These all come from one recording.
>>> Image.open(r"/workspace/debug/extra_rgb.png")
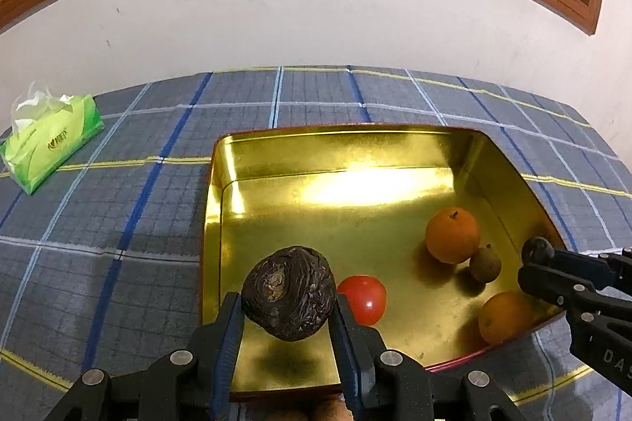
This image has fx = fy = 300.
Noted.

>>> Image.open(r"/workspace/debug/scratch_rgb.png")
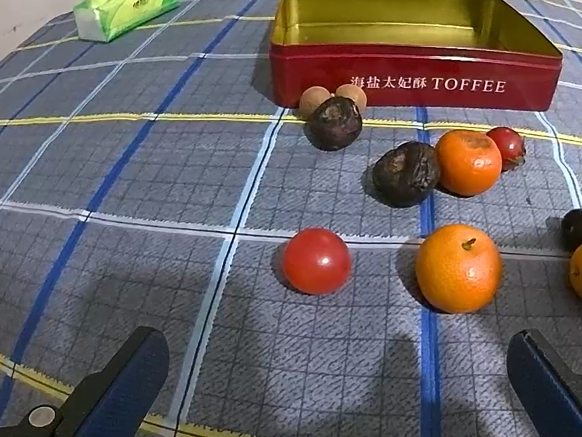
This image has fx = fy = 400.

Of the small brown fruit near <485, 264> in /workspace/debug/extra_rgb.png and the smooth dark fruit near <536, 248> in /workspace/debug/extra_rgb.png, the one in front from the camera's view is the smooth dark fruit.
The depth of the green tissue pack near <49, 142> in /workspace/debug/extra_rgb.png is 0.255 m.
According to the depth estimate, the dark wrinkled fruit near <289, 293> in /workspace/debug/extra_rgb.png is 0.109 m from the camera.
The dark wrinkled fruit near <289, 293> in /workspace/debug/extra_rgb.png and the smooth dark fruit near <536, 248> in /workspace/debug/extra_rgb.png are 0.154 m apart.
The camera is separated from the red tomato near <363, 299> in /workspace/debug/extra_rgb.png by 0.154 m.
